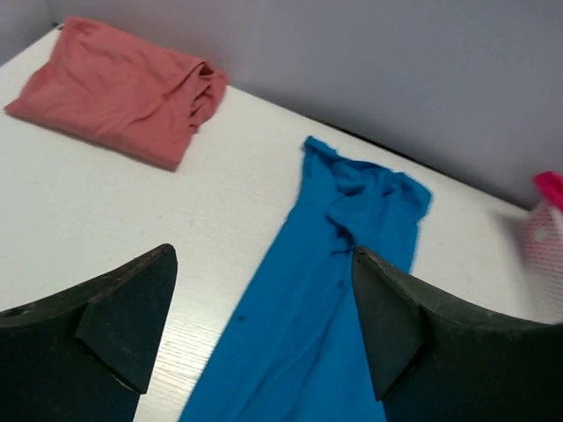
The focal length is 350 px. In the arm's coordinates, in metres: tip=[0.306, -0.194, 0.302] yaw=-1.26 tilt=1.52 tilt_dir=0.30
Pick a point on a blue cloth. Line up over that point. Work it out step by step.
Blue cloth: pixel (288, 360)
Spot straight below the gripper: (181, 378)
Offset right in the image ≈ 0.116 m
Offset up in the image ≈ 0.025 m
Image right, in the arm's axes = (cos(yaw), sin(yaw)) = (cos(-1.26), sin(-1.26)) = (0.306, -0.952)
Image up, in the arm's axes = (-sin(yaw), cos(yaw)) = (0.952, 0.306)
Move = offset right * image right + offset up * image up = 0.116 * (0.306, -0.952) + 0.025 * (0.952, 0.306) = (0.059, -0.103) m
Goal = tip + move = (0.306, -0.194) + (0.059, -0.103) = (0.365, -0.297) m
Length of the move = sqrt(0.059^2 + (-0.103)^2) = 0.119 m
Lined up already (within 0.02 m)? 0.119 >= 0.02, so no
